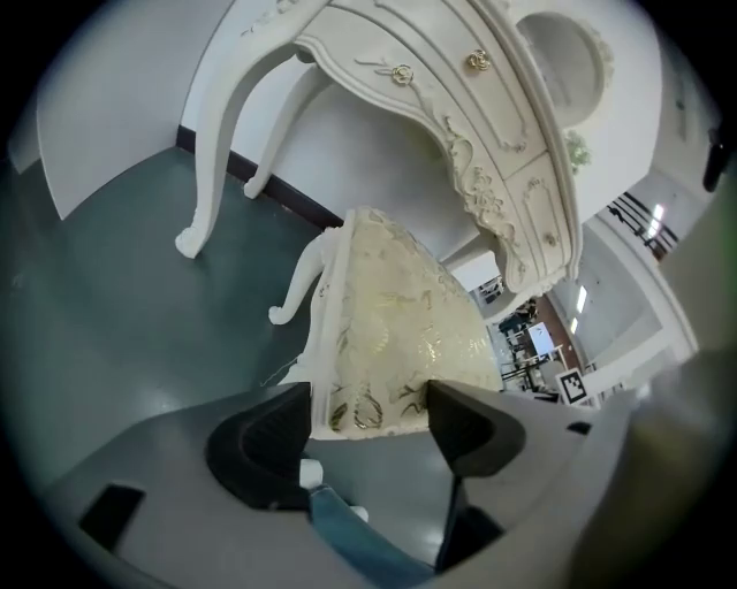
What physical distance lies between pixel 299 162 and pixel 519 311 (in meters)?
6.423

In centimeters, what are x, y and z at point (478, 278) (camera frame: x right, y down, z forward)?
(74.0, -11.6, 107.5)

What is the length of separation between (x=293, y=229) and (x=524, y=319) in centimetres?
649.1

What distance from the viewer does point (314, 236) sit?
2.430 feet

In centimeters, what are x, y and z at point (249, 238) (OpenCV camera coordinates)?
(-42.8, -20.3, 52.4)

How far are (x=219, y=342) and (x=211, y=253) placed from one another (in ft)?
0.909

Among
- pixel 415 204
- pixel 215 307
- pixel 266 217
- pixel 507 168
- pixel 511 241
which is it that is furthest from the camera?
pixel 415 204

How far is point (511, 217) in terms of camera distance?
0.954ft

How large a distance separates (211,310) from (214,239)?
23.9 cm

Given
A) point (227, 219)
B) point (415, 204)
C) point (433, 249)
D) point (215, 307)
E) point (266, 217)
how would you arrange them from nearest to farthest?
point (215, 307) < point (227, 219) < point (266, 217) < point (415, 204) < point (433, 249)

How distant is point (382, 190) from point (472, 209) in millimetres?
472

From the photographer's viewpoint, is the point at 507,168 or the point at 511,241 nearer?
the point at 507,168

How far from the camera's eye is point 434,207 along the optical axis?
2.309ft

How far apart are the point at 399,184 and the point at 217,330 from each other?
0.802 meters

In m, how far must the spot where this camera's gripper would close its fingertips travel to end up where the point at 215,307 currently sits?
0.518

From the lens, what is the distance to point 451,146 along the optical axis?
20.5 centimetres

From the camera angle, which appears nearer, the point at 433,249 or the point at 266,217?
the point at 266,217

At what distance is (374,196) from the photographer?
2.204 feet

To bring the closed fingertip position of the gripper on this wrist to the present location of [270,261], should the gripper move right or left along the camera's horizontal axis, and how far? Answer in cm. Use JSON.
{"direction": "left", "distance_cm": 36.0}

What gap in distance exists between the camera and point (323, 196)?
2.185 feet

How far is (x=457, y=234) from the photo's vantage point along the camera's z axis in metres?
0.806

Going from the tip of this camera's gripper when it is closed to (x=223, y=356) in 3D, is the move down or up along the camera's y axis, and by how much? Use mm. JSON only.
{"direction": "down", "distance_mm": 103}

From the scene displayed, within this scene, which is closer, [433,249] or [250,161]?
[250,161]

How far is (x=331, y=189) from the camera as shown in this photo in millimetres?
644

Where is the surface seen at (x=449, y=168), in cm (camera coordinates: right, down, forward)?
(13.7, -22.1, 24.5)

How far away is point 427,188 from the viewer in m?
0.635

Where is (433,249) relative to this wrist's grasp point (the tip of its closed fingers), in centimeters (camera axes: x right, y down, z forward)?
(33.1, -30.6, 77.4)
